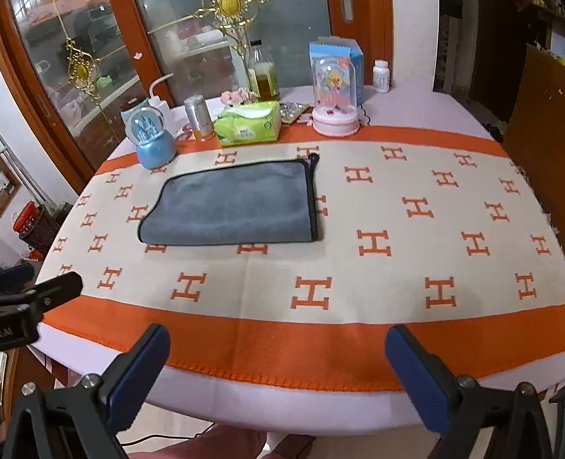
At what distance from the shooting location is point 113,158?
0.67 metres

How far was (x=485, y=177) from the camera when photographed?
0.41 m

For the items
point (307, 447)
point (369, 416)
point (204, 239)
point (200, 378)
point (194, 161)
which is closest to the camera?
point (369, 416)

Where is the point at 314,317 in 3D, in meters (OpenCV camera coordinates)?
(0.039, 0.105, 0.296)

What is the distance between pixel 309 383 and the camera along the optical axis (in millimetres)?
245

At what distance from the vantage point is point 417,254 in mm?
328

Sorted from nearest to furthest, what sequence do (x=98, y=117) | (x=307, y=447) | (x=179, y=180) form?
(x=179, y=180), (x=307, y=447), (x=98, y=117)

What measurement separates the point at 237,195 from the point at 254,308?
0.666 feet

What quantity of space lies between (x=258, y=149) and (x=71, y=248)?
0.49 m

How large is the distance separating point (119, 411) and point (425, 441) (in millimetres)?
1124

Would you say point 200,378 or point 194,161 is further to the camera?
point 194,161

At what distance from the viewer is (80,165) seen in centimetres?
109.3

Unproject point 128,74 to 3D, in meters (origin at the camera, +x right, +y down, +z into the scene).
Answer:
(-1.078, -1.137, 1.342)

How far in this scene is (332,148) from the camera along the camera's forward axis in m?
0.50

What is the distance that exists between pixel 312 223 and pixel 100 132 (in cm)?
145.2

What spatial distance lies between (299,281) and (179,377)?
0.658 feet

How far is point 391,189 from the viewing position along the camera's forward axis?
0.41 meters

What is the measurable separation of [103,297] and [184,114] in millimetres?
652

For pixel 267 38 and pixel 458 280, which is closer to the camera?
pixel 458 280

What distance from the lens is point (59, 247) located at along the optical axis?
0.46 m

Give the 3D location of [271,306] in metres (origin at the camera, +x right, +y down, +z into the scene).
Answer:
(-0.014, 0.096, 0.312)

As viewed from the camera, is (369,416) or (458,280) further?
(458,280)

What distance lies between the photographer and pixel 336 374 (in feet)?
0.81
